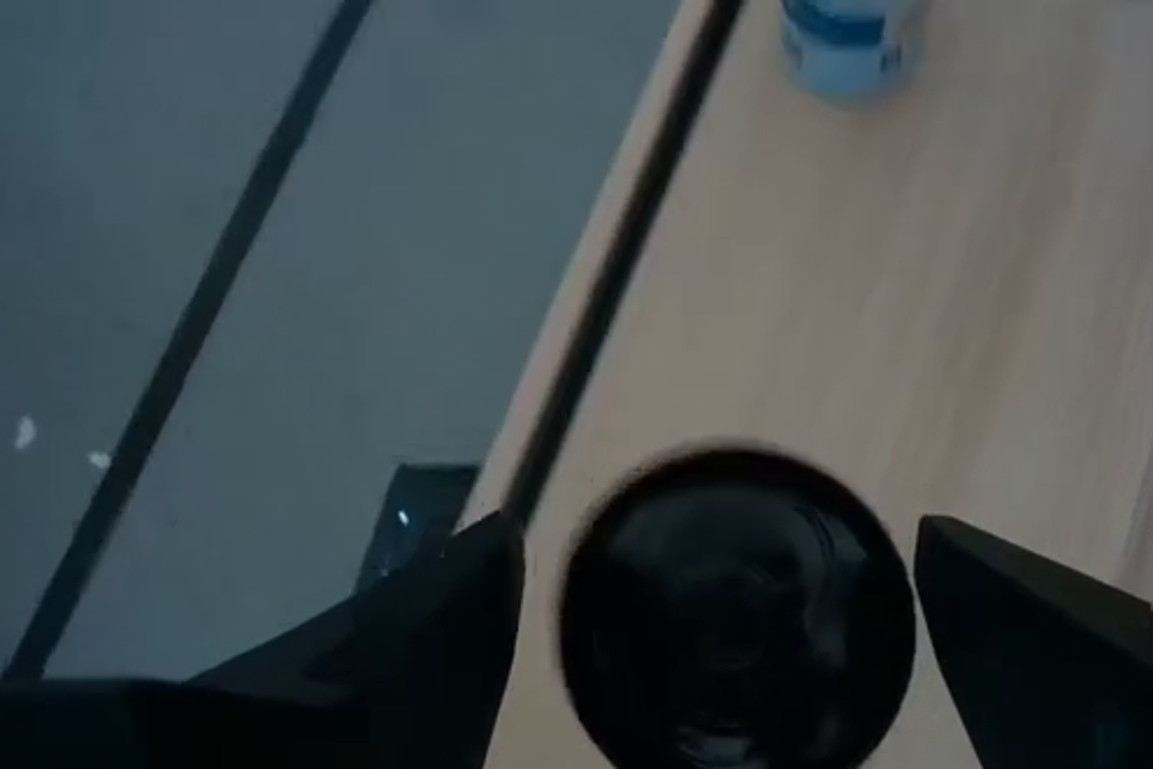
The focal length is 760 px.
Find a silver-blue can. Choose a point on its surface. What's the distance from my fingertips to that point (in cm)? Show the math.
Where the fingertips would meet: at (742, 557), depth ~ 11.0 cm
Silver-blue can: at (849, 38), depth ~ 26.6 cm
Ahead = object depth - fingertip depth = 26.6 - 11.0 = 15.6 cm
Right of the fingertips ~ 5.3 cm
Down from the fingertips ~ -15.7 cm
Total distance = sqrt(ahead**2 + right**2 + down**2) = sqrt(15.6**2 + 5.3**2 + (-15.7)**2) = 22.8 cm
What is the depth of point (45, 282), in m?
1.45
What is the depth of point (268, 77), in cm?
148.5
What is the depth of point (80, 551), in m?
1.31
